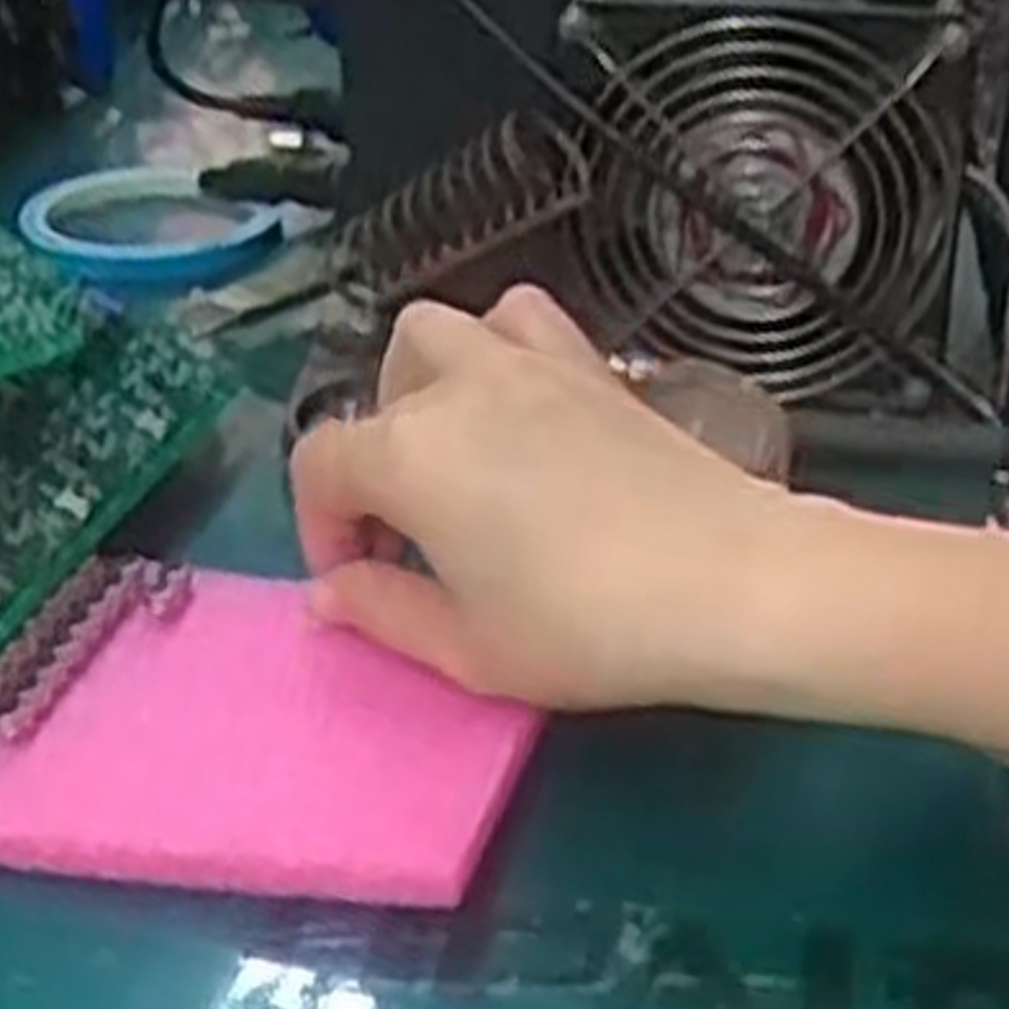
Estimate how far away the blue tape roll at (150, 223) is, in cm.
67.9
